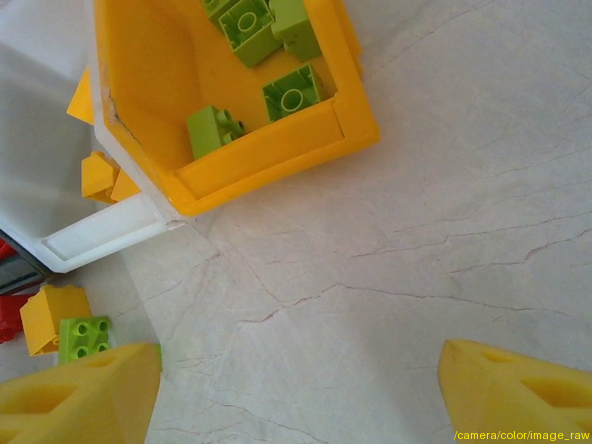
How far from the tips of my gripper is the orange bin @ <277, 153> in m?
0.115 m

